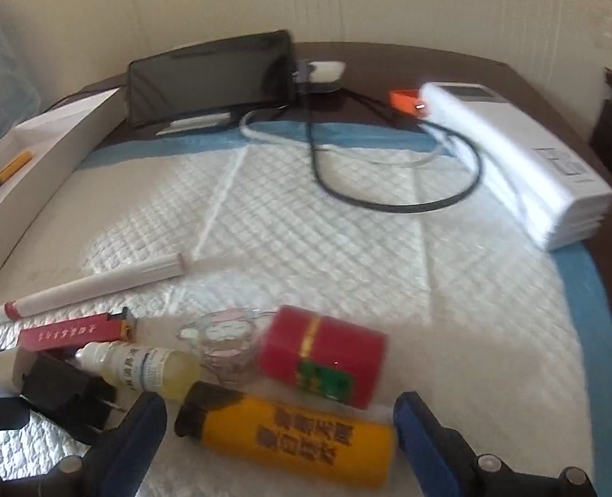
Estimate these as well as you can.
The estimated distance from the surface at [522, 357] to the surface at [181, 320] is 6.1 inches.
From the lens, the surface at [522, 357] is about 4.7 inches away.
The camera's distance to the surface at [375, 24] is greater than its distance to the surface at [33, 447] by 15.0 inches.
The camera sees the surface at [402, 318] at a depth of 5.4 inches.
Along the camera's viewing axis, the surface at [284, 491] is 3.7 inches out.
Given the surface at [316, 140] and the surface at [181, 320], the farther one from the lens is the surface at [316, 140].
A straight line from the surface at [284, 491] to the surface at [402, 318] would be 3.3 inches long.
